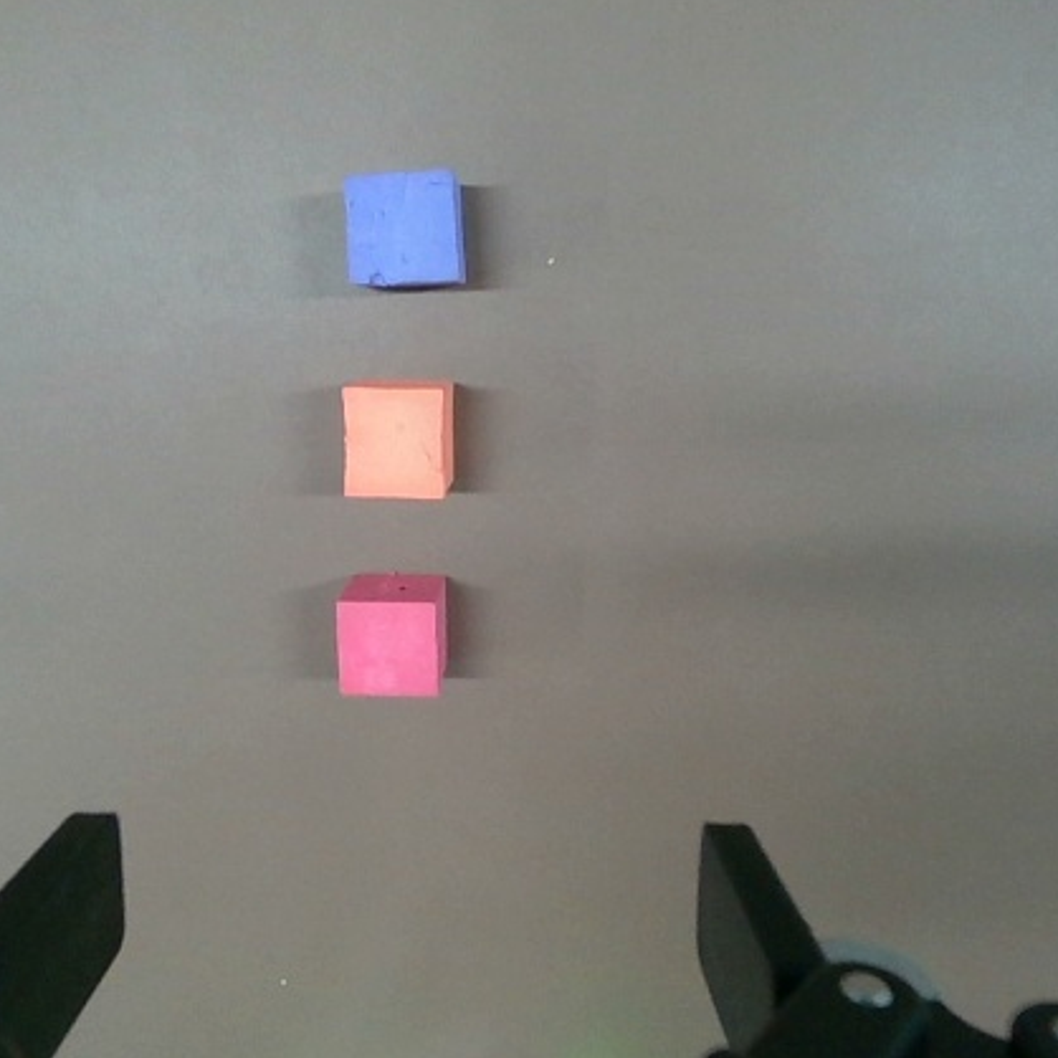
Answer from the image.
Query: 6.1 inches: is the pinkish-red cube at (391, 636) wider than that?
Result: No.
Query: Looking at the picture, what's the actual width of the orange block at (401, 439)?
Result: Around 2.4 inches.
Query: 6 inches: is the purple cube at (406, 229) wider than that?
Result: No.
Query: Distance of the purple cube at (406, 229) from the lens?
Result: Around 21.1 inches.
